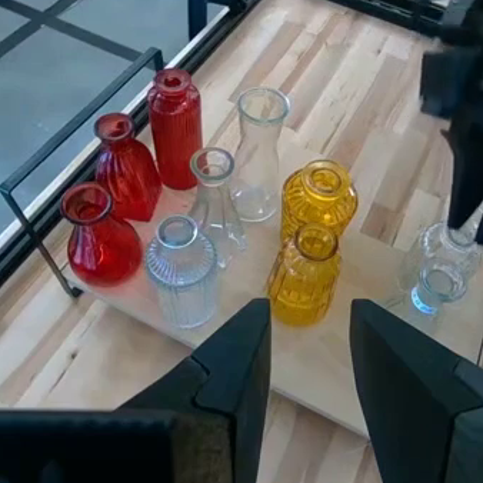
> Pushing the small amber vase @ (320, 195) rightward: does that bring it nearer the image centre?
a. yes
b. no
b
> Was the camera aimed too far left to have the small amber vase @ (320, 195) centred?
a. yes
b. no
a
